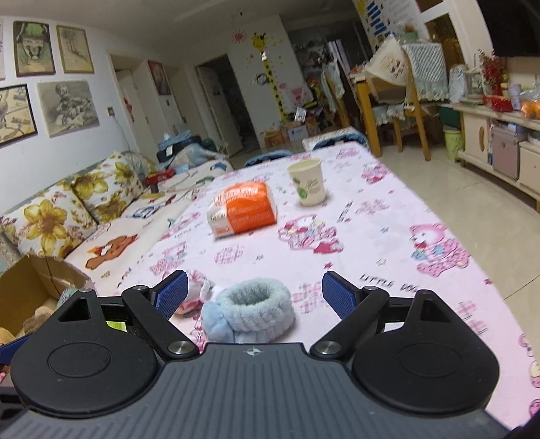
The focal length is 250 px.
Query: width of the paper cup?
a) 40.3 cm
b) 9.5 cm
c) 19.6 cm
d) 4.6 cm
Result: d)
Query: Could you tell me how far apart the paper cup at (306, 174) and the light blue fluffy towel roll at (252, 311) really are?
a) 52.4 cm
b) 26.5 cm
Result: b)
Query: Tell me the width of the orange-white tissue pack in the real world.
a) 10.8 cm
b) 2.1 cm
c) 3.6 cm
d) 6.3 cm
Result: a)
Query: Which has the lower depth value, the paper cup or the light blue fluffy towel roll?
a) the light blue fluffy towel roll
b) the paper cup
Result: a)
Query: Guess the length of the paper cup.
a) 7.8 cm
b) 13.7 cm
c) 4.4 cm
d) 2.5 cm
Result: a)
